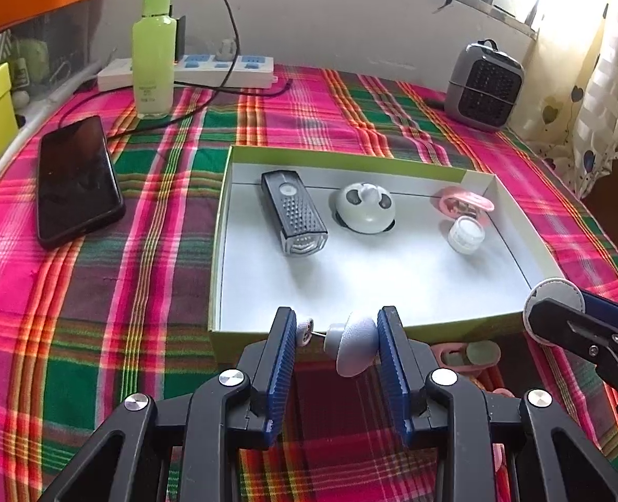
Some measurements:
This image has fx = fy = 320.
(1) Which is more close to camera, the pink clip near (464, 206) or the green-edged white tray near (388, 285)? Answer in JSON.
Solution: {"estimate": "green-edged white tray"}
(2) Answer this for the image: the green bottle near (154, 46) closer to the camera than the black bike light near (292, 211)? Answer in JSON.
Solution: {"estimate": false}
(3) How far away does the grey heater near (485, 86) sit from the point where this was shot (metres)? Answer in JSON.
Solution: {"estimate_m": 0.376}
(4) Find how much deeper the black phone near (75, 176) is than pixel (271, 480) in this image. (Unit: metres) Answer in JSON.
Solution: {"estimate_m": 0.089}
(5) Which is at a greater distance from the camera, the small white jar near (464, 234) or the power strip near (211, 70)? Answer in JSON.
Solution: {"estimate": "power strip"}
